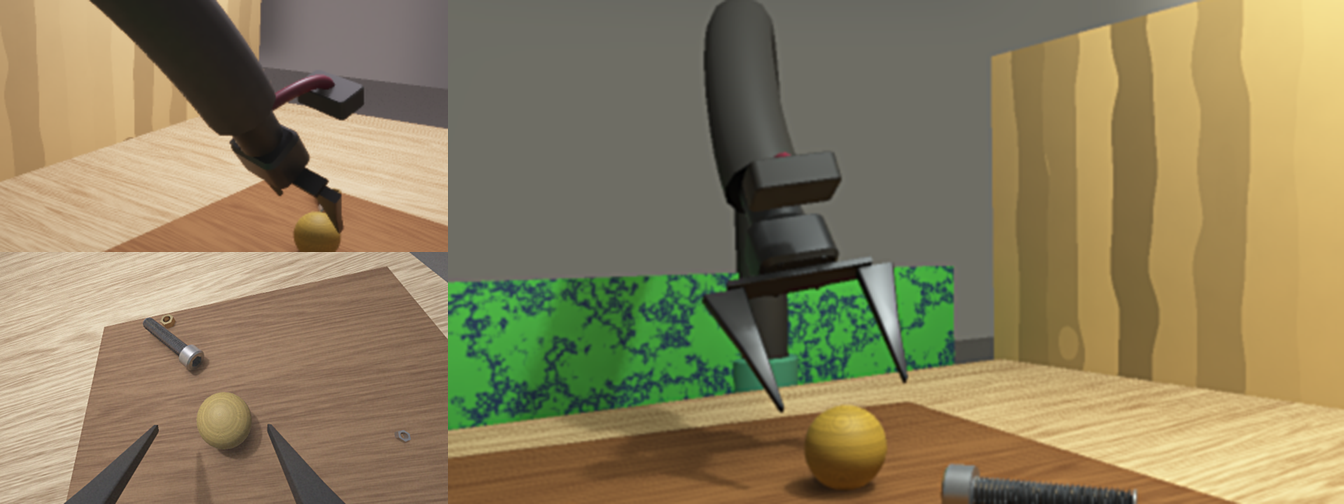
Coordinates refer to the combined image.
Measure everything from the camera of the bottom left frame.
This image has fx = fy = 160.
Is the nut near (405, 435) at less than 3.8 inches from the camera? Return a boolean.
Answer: False
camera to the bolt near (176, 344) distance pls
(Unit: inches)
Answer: Around 8.7 inches
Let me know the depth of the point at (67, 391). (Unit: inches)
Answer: Around 9.7 inches
